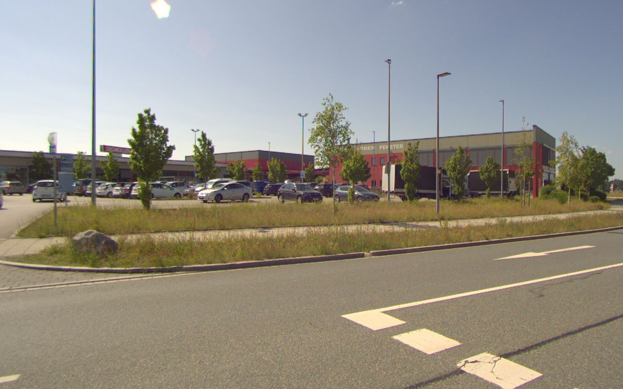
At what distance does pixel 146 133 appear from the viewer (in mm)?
19873

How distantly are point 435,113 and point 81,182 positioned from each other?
3817cm

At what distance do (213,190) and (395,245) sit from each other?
71.6ft

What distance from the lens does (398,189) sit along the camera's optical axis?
36541 mm

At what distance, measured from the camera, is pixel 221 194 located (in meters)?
30.3

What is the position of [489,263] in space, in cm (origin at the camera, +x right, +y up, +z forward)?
(370, -136, 820)

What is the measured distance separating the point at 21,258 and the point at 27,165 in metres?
73.4

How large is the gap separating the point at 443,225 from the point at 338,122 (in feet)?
21.9

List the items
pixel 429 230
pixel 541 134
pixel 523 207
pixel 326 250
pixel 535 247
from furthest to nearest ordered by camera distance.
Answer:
pixel 541 134 → pixel 523 207 → pixel 429 230 → pixel 535 247 → pixel 326 250

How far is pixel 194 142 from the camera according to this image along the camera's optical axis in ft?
118

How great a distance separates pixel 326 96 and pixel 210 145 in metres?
20.6

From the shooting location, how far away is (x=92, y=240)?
819 cm

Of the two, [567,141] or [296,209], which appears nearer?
[296,209]

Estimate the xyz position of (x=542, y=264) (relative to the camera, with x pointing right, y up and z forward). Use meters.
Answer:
(4.61, -1.34, 7.87)

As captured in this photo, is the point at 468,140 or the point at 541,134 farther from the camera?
the point at 468,140

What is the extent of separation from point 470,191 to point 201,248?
39146mm

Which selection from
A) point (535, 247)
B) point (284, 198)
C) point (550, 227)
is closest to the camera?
point (535, 247)

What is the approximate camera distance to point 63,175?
2064cm

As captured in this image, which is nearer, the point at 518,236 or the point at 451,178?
the point at 518,236

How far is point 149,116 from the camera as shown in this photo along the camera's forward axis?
1940 centimetres

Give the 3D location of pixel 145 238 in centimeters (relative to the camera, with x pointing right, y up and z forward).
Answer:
(-380, -95, 912)

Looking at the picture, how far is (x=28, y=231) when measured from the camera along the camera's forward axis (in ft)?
37.2

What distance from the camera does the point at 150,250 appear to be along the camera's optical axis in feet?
27.6
